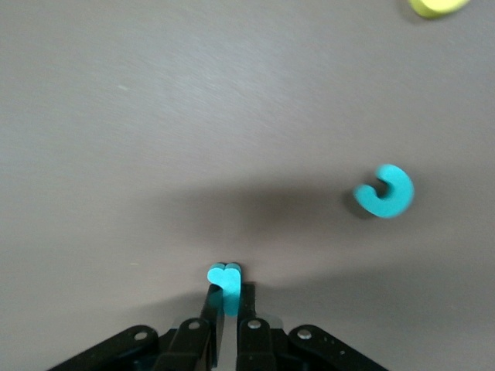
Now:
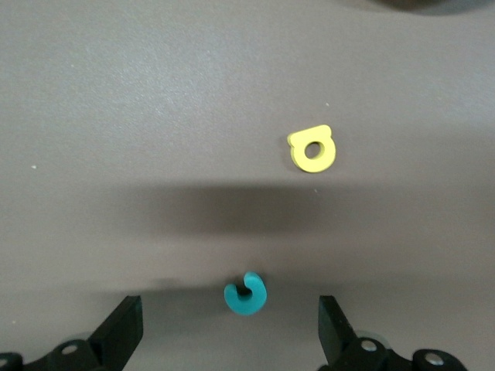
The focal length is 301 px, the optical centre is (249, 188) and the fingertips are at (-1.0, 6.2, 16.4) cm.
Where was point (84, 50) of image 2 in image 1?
out of view
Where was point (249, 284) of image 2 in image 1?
[386, 176]
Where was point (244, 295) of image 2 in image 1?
[382, 194]
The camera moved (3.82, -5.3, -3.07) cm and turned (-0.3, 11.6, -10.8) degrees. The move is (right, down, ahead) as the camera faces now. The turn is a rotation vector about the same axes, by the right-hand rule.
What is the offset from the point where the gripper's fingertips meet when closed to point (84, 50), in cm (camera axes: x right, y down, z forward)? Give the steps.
Match in image 1: out of view, so can't triangulate
Estimated depth ≈ 15.7 cm
Right of the camera = (x - centre x) * depth / focal length = (84 - 249) * 15.7 / 301 = -8.6 cm
Down from the camera = (y - centre y) * depth / focal length = (50 - 188) * 15.7 / 301 = -7.2 cm
Offset = (right, down, depth) - fingertips = (-8.6, -7.2, 15.7) - (-1.0, 6.2, 16.4) = (-7.6, -13.4, -0.7) cm
Between the fingers? no
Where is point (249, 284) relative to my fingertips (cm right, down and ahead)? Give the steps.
Match in image 1: (386, 176)
Lens distortion: small
With the camera's turn undone = (386, 176) rotated by (0.3, -11.6, 10.8) degrees = (318, 194)
Parallax in y = 194 - 284 = -90 px
Pixels from centre = 194 - 188 = 6 px
Depth = (focal length * move down - pixels from centre * move ahead) / parallax = (301 * (-5.3) - 6 * (-3.07)) / (-90) = (-1595.3 - (-18.42)) / (-90) = -1576.88 / (-90) = 17.5 cm
Right of the camera = (x - centre x) * depth / focal length = (249 - 249) * 17.5 / 301 = 0.0 cm
Down from the camera = (y - centre y) * depth / focal length = (284 - 188) * 17.5 / 301 = 5.6 cm
Offset = (right, down, depth) - fingertips = (0.0, 5.6, 17.5) - (-1.0, 6.2, 16.4) = (1.0, -0.6, 1.1) cm
Between the fingers? maybe
